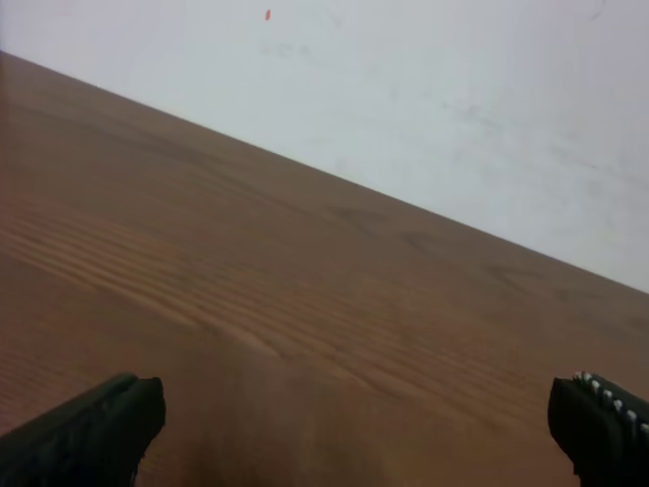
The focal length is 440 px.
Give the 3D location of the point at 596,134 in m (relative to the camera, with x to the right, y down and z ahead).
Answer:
(0.344, -0.138, 0.525)

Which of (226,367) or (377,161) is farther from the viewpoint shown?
(377,161)

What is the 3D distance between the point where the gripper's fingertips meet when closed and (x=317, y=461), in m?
0.194

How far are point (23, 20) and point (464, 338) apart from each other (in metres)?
0.683

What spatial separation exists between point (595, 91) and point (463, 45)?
0.559 feet

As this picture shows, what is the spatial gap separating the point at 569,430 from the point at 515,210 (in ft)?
1.844

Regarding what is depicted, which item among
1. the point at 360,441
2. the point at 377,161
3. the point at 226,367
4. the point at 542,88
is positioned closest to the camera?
the point at 360,441

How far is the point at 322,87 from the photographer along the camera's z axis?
1.868 feet

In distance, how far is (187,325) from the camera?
32.3 centimetres

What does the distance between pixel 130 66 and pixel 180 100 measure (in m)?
0.076

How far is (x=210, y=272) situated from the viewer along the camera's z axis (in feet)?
1.240

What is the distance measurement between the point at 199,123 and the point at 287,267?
1.040 feet

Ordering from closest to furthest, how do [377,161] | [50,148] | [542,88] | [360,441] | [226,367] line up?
[360,441] → [226,367] → [50,148] → [542,88] → [377,161]

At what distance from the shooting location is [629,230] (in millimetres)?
574

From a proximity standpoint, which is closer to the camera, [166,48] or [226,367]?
[226,367]

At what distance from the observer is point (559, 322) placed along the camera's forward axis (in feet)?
1.548

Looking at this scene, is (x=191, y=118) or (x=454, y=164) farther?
(x=191, y=118)

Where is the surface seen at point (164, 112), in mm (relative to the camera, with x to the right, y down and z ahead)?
(-220, -181, 626)

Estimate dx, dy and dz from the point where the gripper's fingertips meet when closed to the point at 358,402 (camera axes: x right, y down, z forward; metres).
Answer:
(0.018, 0.078, 0.213)

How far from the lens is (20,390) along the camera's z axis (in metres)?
0.253

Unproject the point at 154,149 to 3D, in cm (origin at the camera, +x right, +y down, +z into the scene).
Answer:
(-19.7, -11.0, 53.1)

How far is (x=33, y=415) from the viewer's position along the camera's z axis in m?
0.243

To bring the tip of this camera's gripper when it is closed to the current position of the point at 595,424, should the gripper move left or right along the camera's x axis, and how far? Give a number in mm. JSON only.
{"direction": "right", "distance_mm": 41}

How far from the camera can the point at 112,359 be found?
0.285 metres

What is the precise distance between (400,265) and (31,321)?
0.327 meters

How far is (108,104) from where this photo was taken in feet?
1.957

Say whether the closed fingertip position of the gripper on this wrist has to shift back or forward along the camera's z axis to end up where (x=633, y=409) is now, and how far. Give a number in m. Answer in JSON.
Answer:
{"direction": "back", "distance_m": 0.026}
